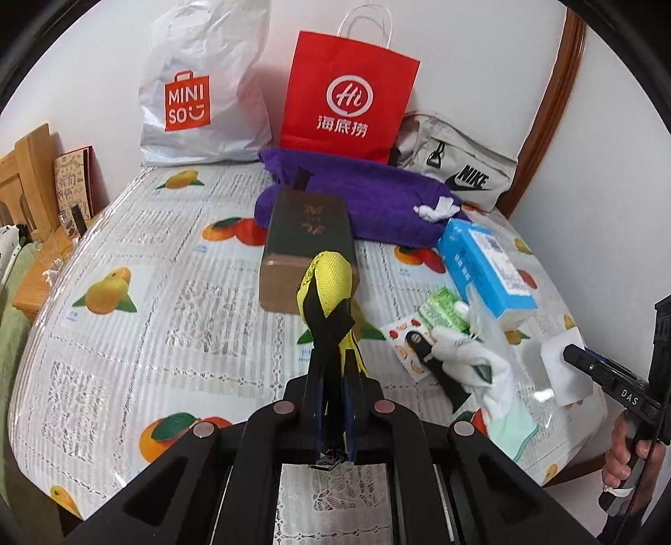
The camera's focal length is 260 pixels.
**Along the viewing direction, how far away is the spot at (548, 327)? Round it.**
33 cm.

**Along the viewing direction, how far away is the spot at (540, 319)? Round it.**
33 cm.

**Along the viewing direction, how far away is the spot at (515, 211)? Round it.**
68 cm.

